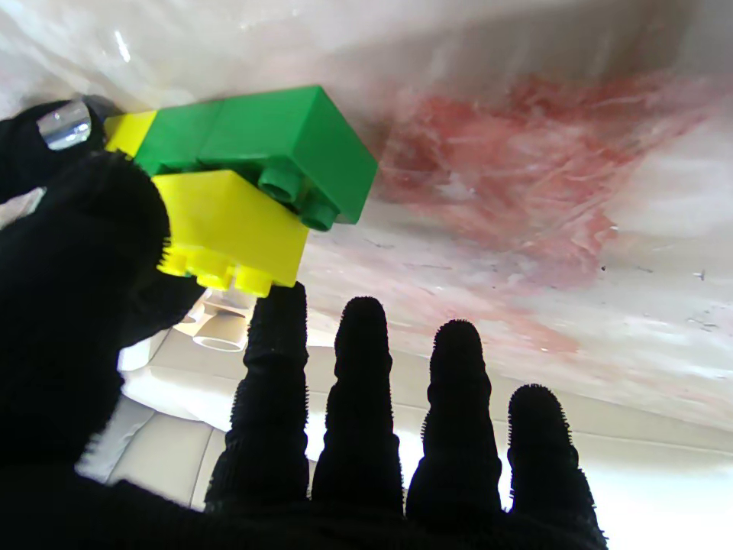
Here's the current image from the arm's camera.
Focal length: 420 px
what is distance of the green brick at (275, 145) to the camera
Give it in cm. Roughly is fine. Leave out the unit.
10
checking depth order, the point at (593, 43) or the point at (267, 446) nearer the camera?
point at (593, 43)
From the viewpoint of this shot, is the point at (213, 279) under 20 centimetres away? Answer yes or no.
yes
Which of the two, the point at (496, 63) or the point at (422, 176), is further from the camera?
point at (422, 176)
